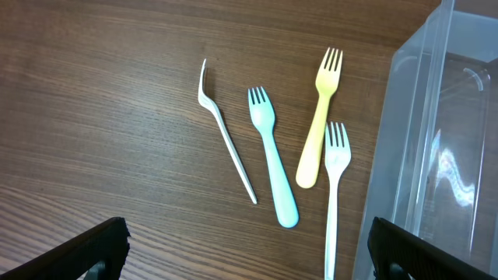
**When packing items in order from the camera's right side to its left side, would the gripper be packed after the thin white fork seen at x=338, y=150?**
Yes

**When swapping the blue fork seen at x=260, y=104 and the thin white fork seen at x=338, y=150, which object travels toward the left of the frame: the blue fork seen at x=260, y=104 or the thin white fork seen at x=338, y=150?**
The thin white fork

